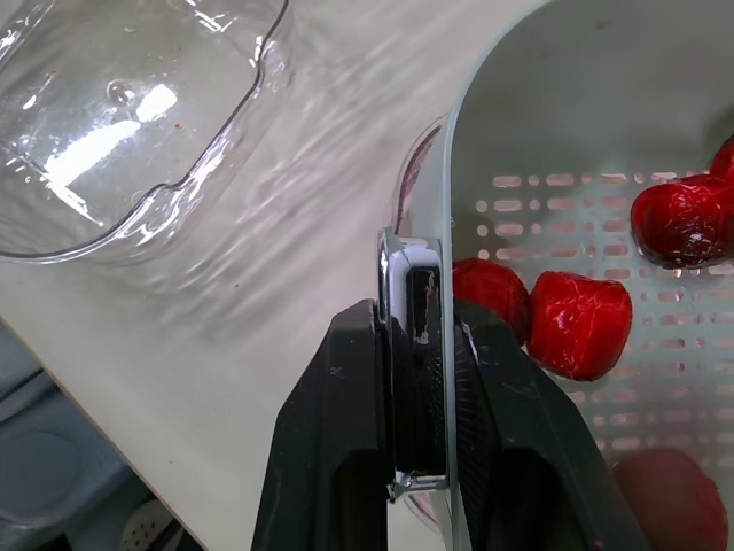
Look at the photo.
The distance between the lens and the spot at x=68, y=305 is 21.0 cm.
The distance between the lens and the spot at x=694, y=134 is 14.3 cm.
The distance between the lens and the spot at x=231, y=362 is 21.6 cm.
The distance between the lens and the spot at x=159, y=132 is 22.0 cm.
